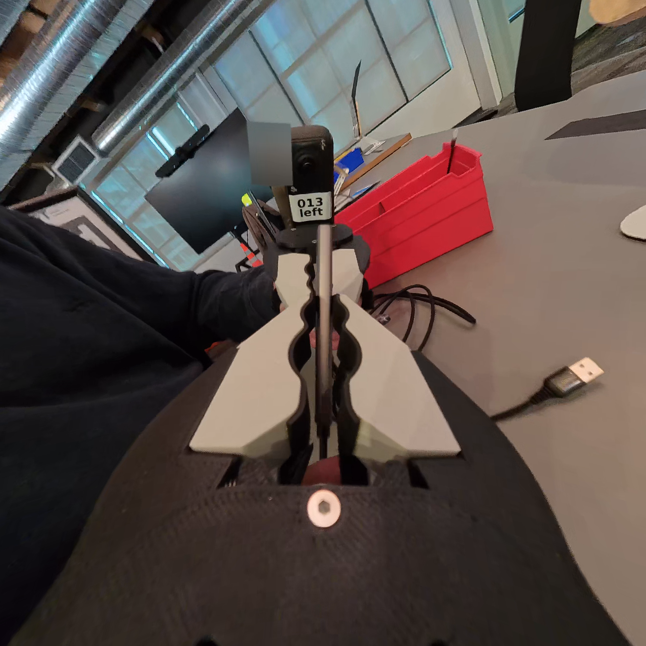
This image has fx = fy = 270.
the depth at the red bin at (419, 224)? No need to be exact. 38 cm.
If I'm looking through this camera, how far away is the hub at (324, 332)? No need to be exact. 13 cm.
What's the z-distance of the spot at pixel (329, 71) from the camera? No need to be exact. 408 cm.
